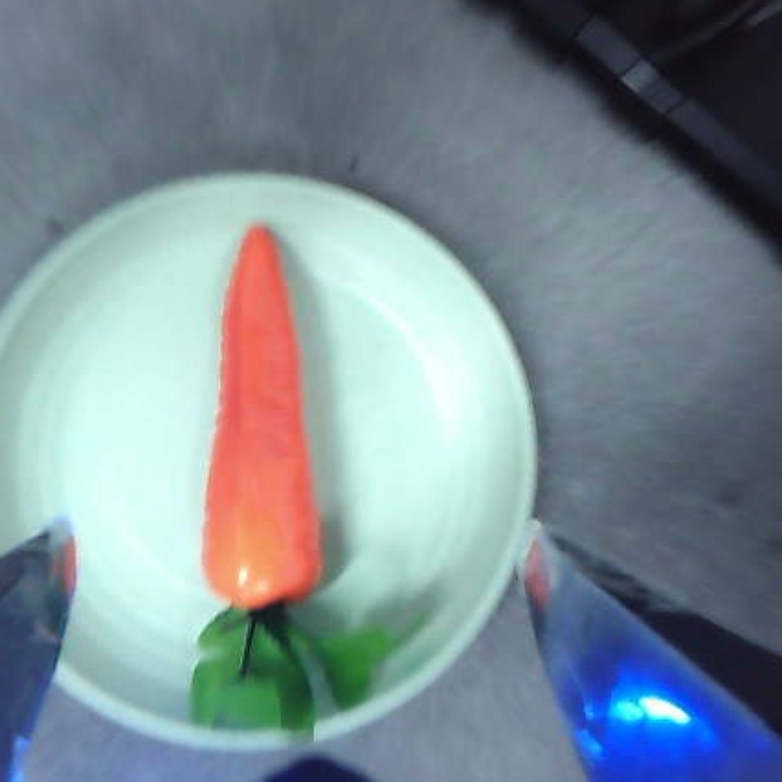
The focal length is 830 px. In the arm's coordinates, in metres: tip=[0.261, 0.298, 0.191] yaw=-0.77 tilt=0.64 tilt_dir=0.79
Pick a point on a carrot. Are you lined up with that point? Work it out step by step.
Carrot: pixel (261, 426)
Where the gripper would land, going straight down: (290, 582)
Error right in the picture ≈ -0.011 m
Error up in the picture ≈ 0.050 m
Picture right, in the arm's axes = (cos(yaw), sin(yaw)) = (cos(-0.77), sin(-0.77)) = (0.718, -0.696)
Picture up, in the arm's axes = (-sin(yaw), cos(yaw)) = (0.696, 0.718)
Move = error right * picture right + error up * picture up = -0.011 * (0.718, -0.696) + 0.050 * (0.696, 0.718) = (0.027, 0.044) m
New position = tip + move = (0.261, 0.298) + (0.027, 0.044) = (0.288, 0.342) m
Length of the move = sqrt(0.027^2 + 0.044^2) = 0.052 m
Lined up (within 0.02 m)? 0.052 >= 0.02, so no
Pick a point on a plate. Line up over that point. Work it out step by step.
Plate: pixel (107, 391)
Where the gripper would land, going straight down: (290, 582)
Error right in the picture ≈ -0.070 m
Error up in the picture ≈ 0.070 m
Picture right, in the arm's axes = (cos(yaw), sin(yaw)) = (cos(-0.77), sin(-0.77)) = (0.718, -0.696)
Picture up, in the arm's axes = (-sin(yaw), cos(yaw)) = (0.696, 0.718)
Move = error right * picture right + error up * picture up = -0.070 * (0.718, -0.696) + 0.070 * (0.696, 0.718) = (-0.002, 0.099) m
New position = tip + move = (0.261, 0.298) + (-0.002, 0.099) = (0.259, 0.397) m
Length of the move = sqrt((-0.002)^2 + 0.099^2) = 0.099 m
Already lined up (within 0.02 m)? 0.099 >= 0.02, so no
